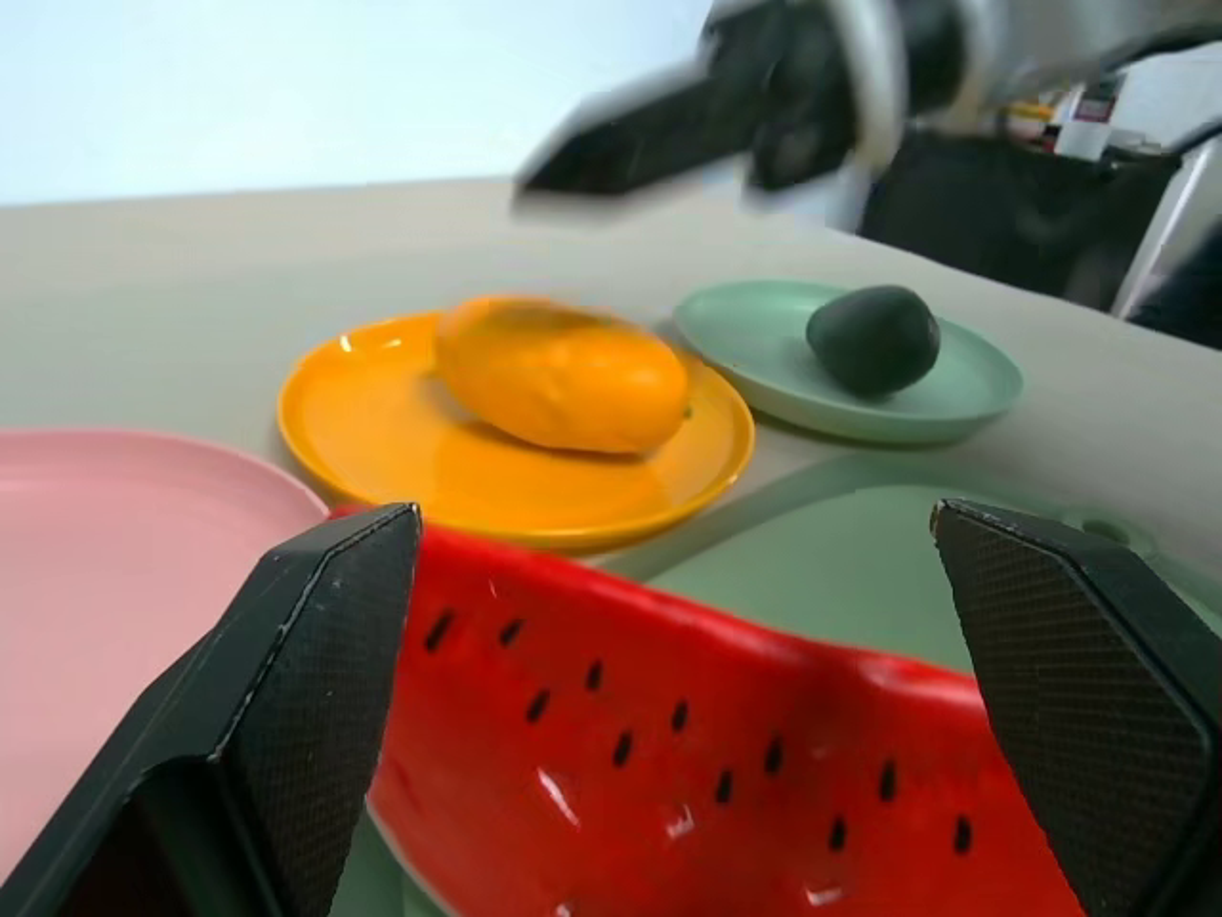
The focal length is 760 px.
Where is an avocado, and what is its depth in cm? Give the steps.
Location: (873, 341)
Endpoints: (823, 368), (929, 311)
Apparent size = √((929 - 823)² + (368 - 311)²) = 120 px
True size ≈ 5.8 cm
Depth = focal length · true size / apparent size = 760 · 5.8 / 120 = 36.7 cm
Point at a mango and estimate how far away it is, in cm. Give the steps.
Location: (560, 371)
Endpoints: (434, 345), (685, 410)
Apparent size = √((685 - 434)² + (410 - 345)²) = 259 px
True size ≈ 10.3 cm
Depth = focal length · true size / apparent size = 760 · 10.3 / 259 = 30.2 cm
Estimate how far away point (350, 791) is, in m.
0.076
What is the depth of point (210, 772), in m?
0.055
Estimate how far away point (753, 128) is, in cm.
21.7
